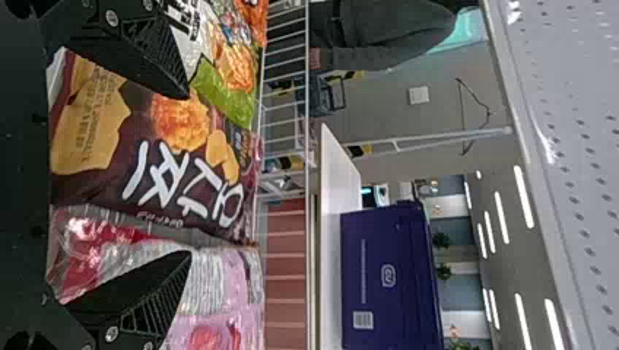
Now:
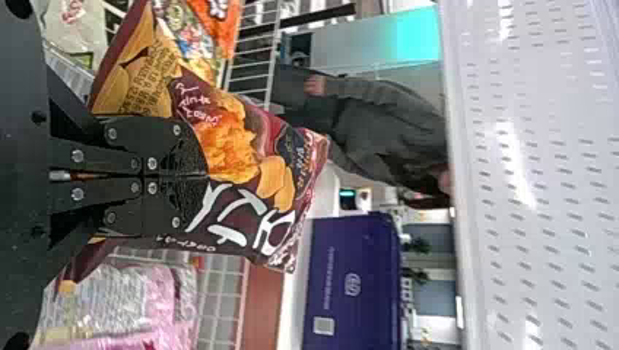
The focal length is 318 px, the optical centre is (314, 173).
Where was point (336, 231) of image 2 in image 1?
[365, 223]
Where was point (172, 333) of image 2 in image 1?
[249, 314]
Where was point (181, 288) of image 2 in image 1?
[250, 269]
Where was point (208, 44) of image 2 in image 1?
[246, 30]
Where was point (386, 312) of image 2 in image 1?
[427, 301]
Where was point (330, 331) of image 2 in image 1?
[370, 325]
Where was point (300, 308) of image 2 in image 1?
[336, 303]
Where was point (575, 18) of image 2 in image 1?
out of view
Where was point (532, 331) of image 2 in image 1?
out of view
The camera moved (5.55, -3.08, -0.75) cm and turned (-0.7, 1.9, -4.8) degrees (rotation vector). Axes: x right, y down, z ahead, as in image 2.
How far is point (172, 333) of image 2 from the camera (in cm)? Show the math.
Match in image 1: (249, 314)
Lens distortion: small
Without the rotation = (249, 314) rotated by (0.7, -1.9, 4.8) degrees = (227, 304)
Shift in x = 227 − 172 = 55 px
Pixels from centre = 227 − 314 = -87 px
Depth = (focal length × move right − pixels from centre × move ahead) ÷ shift = (318 × 5.55 − (-87) × (-0.75)) ÷ 55 = (1764.9 − 65.25) ÷ 55 = 1699.65 ÷ 55 = 30.9 cm
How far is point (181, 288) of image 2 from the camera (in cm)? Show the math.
Match in image 1: (250, 269)
Lens distortion: small
Without the rotation = (250, 269) rotated by (0.7, -1.9, 4.8) degrees = (232, 259)
Shift in x = 232 − 181 = 51 px
Pixels from centre = 232 − 314 = -82 px
Depth = (focal length × move right − pixels from centre × move ahead) ÷ shift = (318 × 5.55 − (-82) × (-0.75)) ÷ 51 = (1764.9 − 61.5) ÷ 51 = 1703.4 ÷ 51 = 33.4 cm
